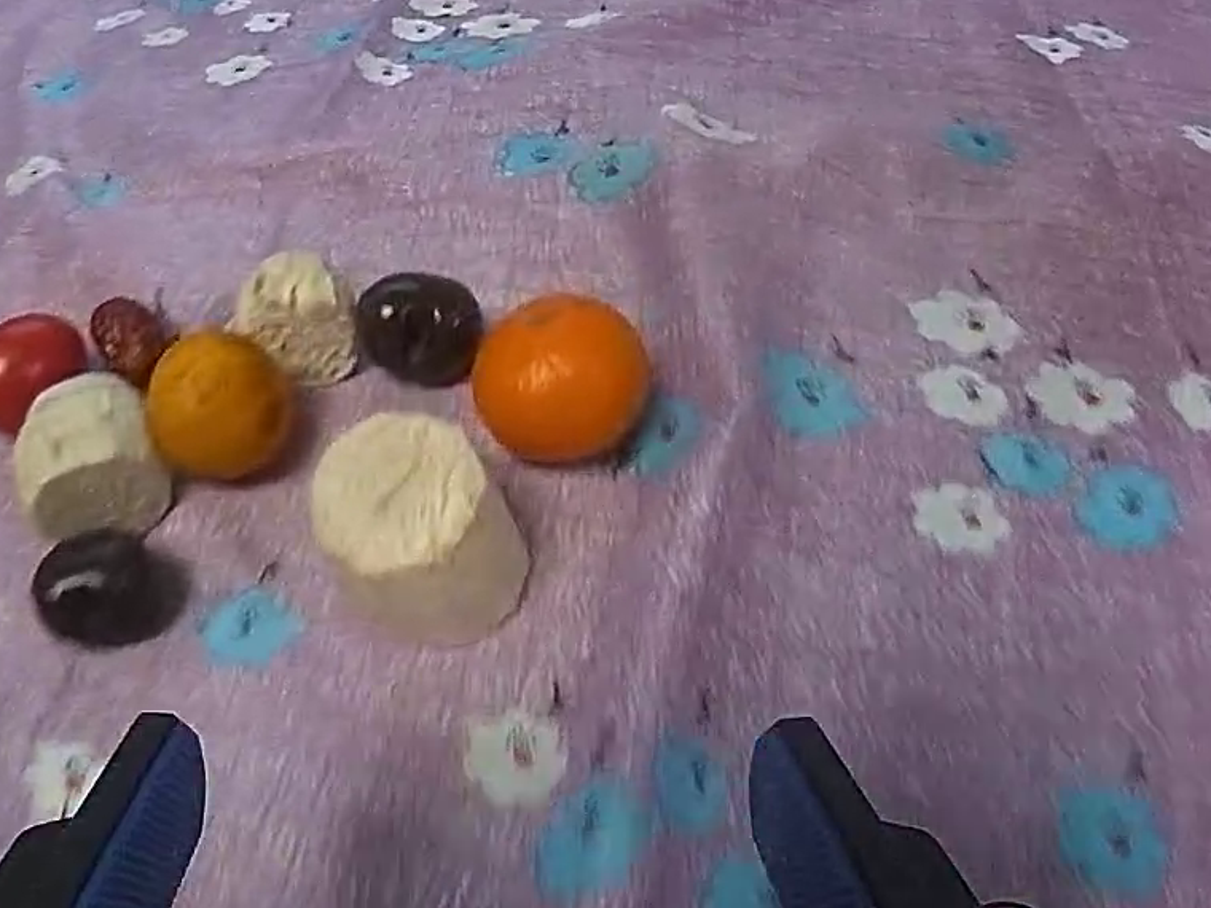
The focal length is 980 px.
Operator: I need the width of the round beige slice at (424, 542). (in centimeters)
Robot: 3.0
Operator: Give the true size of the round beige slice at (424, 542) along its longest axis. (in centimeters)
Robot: 4.5
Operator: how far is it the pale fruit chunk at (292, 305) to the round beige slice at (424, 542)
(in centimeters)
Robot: 7.4
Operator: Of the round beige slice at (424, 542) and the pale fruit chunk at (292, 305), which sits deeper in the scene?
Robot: pale fruit chunk
